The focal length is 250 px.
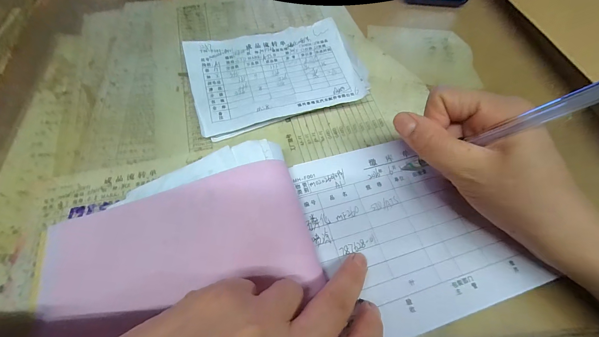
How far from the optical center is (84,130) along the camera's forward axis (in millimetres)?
220

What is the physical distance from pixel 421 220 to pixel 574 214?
79 millimetres

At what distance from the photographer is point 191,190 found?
0.18m

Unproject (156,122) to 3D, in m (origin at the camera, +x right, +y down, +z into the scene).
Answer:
(-0.125, -0.040, 0.223)

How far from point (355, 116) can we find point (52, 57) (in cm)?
29.8

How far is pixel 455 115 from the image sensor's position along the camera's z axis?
0.16 metres

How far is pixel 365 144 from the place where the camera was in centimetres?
22.1

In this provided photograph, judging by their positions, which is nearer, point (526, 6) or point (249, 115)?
point (249, 115)

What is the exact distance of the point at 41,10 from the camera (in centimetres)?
27.4

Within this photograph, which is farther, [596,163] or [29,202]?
[596,163]

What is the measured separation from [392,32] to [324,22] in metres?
0.08

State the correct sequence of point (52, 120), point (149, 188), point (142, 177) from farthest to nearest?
1. point (52, 120)
2. point (142, 177)
3. point (149, 188)

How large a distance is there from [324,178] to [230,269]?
0.305ft

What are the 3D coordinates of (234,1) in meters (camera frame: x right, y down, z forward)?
(-0.074, -0.190, 0.290)

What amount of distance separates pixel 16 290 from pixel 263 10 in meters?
0.32

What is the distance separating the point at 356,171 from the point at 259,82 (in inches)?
4.72

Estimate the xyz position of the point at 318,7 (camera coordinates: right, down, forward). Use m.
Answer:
(0.022, -0.186, 0.294)

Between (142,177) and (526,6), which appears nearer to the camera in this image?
(142,177)

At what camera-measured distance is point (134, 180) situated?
201 mm

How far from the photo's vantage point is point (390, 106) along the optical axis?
9.45 inches

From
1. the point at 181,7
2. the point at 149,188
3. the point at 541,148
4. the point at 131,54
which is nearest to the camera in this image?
the point at 541,148

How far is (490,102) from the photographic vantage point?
15.1 centimetres

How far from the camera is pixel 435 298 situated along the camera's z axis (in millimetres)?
164
